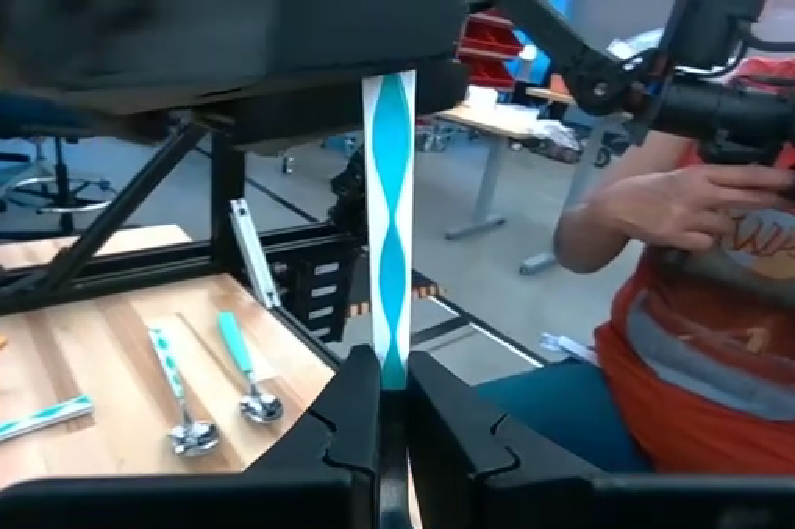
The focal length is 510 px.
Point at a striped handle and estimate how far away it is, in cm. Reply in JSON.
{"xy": [388, 362], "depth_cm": 9.8}
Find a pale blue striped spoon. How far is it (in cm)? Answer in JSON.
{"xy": [388, 219], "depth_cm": 9.7}
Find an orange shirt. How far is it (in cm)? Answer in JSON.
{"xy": [714, 297], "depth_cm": 57.5}
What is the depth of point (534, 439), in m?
0.07
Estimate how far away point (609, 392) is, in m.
0.70
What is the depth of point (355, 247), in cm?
84.1
